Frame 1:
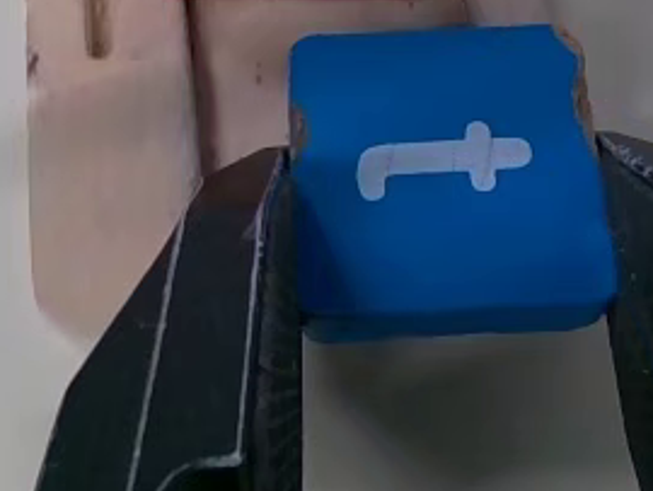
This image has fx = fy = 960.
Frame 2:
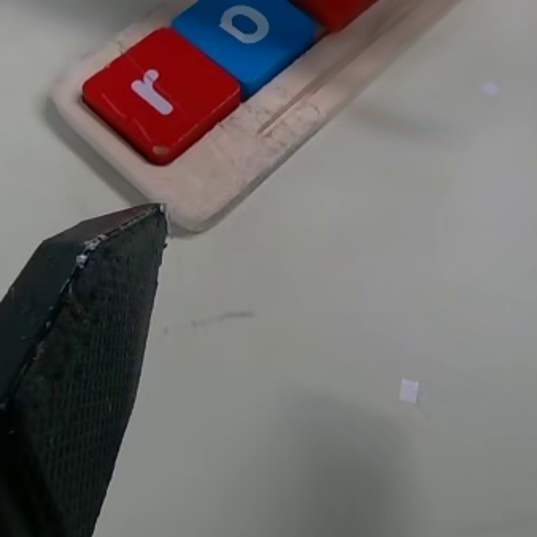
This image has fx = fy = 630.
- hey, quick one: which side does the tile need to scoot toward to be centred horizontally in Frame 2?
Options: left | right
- right
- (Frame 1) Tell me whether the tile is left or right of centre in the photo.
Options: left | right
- right
